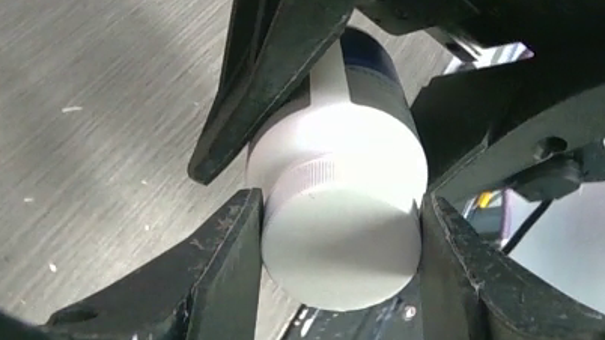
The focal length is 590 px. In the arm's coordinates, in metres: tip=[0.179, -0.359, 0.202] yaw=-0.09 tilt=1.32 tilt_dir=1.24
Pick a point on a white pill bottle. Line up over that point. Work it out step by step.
White pill bottle: at (336, 161)
Going straight down, the gripper lands at: (72, 266)
Gap right in the image ~ -0.010 m, ignoring height (the point only appears right of the landing spot because of the viewpoint)
Gap up in the image ~ 0.007 m
Image right, in the arm's axes = (cos(yaw), sin(yaw)) = (cos(-0.09), sin(-0.09)) = (0.996, -0.090)
Image up, in the arm's axes = (-sin(yaw), cos(yaw)) = (0.090, 0.996)
Move = gap right * image right + gap up * image up = -0.010 * (0.996, -0.090) + 0.007 * (0.090, 0.996) = (-0.009, 0.008) m
New position = tip + move = (0.179, -0.359) + (-0.009, 0.008) = (0.170, -0.351) m
Length of the move = sqrt((-0.009)**2 + 0.008**2) = 0.012 m
Lined up before moving (within 0.02 m)? 0.012 < 0.02, so yes
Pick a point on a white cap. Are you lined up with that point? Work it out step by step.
White cap: at (342, 232)
Going straight down, the gripper lands at: (72, 266)
Gap right in the image ~ -0.004 m
Gap up in the image ~ -0.008 m, ignoring height (the point only appears above the landing spot because of the viewpoint)
Image right, in the arm's axes = (cos(yaw), sin(yaw)) = (cos(-0.09), sin(-0.09)) = (0.996, -0.090)
Image up, in the arm's axes = (-sin(yaw), cos(yaw)) = (0.090, 0.996)
Move = gap right * image right + gap up * image up = -0.004 * (0.996, -0.090) + (-0.008) * (0.090, 0.996) = (-0.005, -0.008) m
New position = tip + move = (0.179, -0.359) + (-0.005, -0.008) = (0.174, -0.367) m
Length of the move = sqrt((-0.005)**2 + (-0.008)**2) = 0.009 m
Lined up (within 0.02 m)? 0.009 < 0.02, so yes
